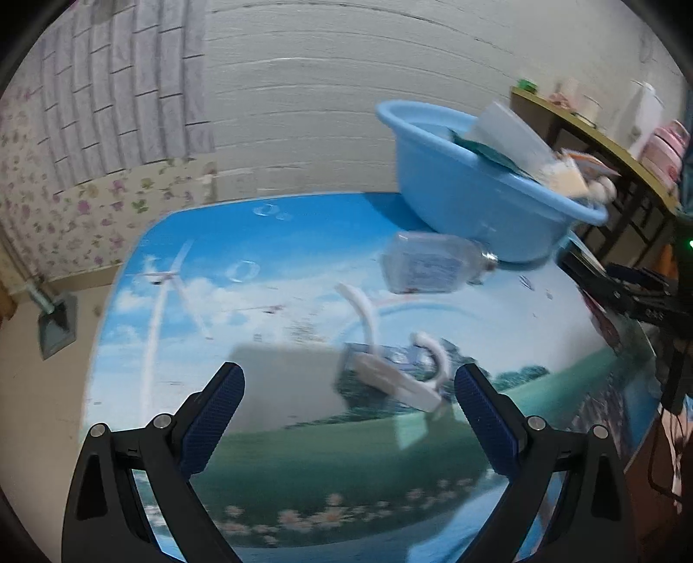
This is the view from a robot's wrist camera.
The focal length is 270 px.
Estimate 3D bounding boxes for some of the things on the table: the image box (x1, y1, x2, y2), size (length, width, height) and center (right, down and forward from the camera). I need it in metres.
1. white plastic hook: [336, 283, 451, 412]; [0.089, 0.054, 0.016]; [0.021, 0.034, 0.146] m

